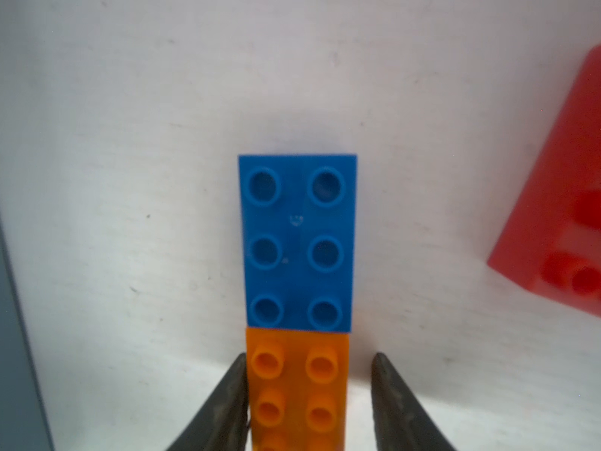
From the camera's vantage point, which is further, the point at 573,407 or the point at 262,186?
the point at 573,407

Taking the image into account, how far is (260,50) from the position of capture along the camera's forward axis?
77mm

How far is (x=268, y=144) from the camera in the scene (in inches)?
3.26

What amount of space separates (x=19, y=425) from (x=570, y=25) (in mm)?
237

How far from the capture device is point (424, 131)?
76 millimetres

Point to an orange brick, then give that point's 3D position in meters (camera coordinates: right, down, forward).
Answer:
[297,386], at (-0.001, 0.045, 0.077)

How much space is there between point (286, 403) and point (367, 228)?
57 mm

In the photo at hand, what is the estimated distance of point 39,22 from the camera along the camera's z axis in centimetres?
8.4

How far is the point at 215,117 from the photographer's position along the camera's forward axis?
83 mm

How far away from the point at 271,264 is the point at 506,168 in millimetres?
76

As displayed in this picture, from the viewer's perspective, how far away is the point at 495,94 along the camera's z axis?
0.072 meters

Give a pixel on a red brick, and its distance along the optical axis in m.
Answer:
[598, 187], 0.059 m

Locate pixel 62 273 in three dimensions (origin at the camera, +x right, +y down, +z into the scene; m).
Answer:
(-0.095, 0.018, 0.104)

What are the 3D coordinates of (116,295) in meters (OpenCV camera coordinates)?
(-0.073, 0.026, 0.103)

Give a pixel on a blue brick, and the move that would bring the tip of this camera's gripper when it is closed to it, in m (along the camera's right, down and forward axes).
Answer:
(297, 241), offset (-0.004, -0.046, -0.028)

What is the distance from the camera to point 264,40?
0.251 feet

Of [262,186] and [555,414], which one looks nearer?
[262,186]

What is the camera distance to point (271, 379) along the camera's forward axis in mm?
77

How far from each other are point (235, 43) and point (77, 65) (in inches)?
2.14
